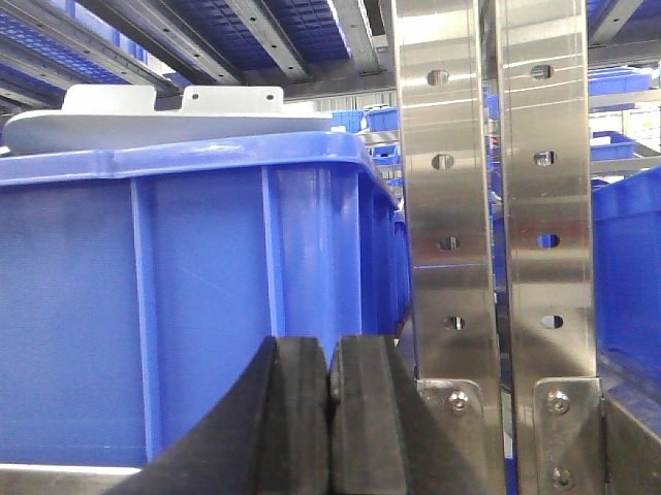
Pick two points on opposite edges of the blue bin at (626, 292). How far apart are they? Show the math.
Physical span ≈ 15.7 cm
Opposite edges: (626, 179), (626, 359)
Span in the image = 359 − 179 = 180 px
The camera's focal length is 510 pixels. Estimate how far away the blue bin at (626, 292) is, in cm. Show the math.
Depth = focal length × physical span / span in the image = 510 × 15.7 / 180 = 44.5 cm
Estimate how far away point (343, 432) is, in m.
0.077
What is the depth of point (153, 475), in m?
0.064
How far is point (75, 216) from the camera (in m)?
0.268
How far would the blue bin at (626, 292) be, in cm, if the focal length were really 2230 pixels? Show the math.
Depth = focal length × physical span / span in the image = 2230 × 15.7 / 180 = 194.5 cm
